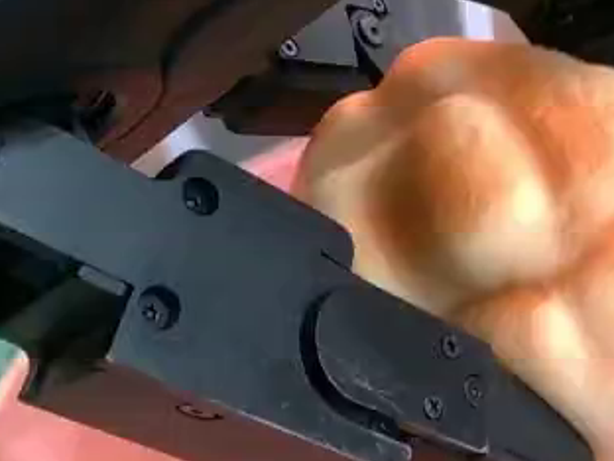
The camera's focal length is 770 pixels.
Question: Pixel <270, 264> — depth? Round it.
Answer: Approximately 8 centimeters.

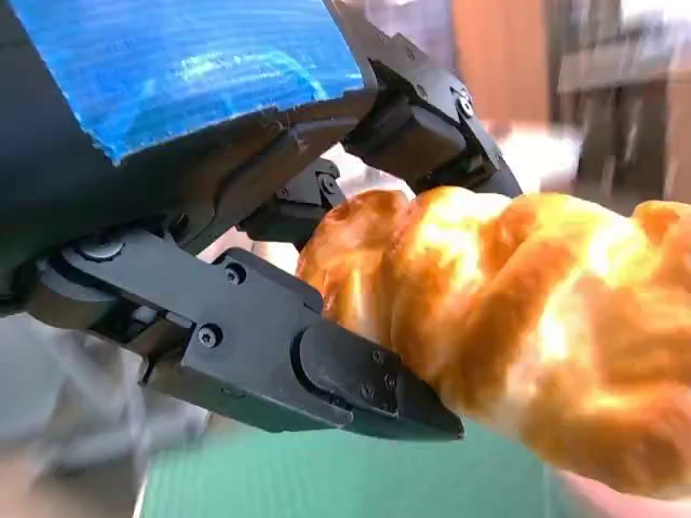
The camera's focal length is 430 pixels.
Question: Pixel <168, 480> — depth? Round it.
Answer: Approximately 35 centimeters.

